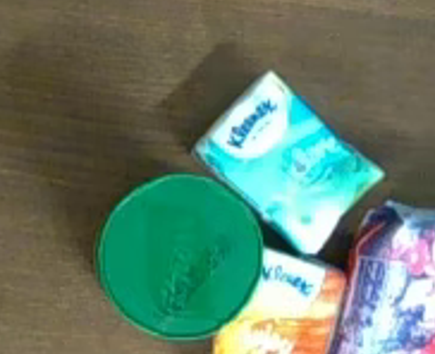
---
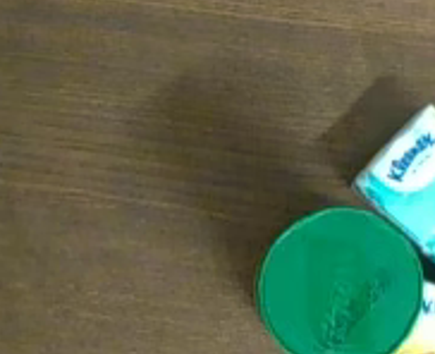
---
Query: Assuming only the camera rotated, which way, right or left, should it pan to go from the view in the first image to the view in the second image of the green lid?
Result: left
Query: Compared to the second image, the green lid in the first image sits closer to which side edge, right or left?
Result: left
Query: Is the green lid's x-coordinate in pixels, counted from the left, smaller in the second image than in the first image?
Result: no
